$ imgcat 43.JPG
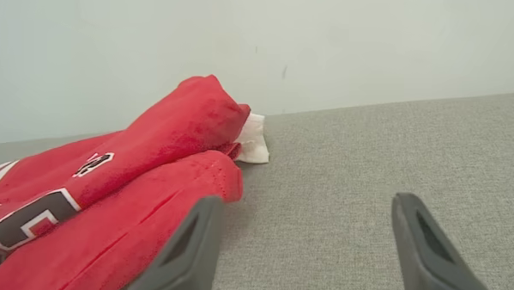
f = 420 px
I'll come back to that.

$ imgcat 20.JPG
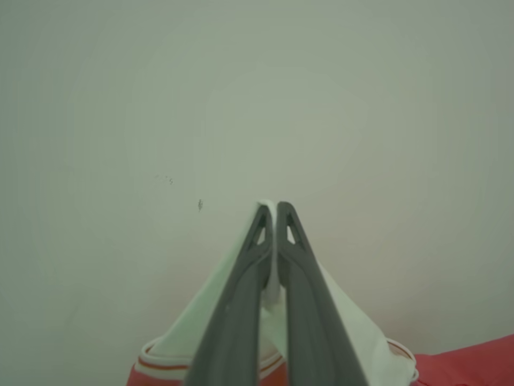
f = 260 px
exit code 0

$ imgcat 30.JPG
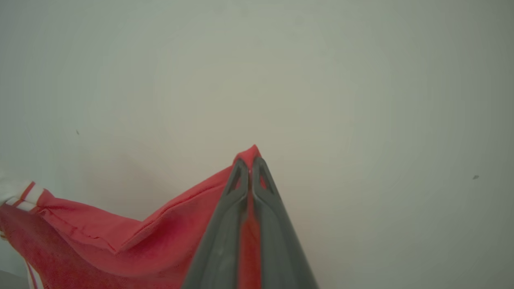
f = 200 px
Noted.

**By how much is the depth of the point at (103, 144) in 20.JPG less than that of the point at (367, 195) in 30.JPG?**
0.04 m

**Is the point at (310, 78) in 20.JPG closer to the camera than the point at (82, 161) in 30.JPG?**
yes

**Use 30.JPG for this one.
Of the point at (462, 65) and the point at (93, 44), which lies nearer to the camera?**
the point at (462, 65)

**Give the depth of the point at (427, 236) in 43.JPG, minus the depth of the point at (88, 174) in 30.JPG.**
-0.28 m

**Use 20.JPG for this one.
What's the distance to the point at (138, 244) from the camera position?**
0.24 m

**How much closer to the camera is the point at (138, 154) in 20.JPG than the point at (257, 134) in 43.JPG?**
0.19 m

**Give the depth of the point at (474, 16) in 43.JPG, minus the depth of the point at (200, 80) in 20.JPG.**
0.30 m

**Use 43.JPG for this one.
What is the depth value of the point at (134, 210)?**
0.24 m

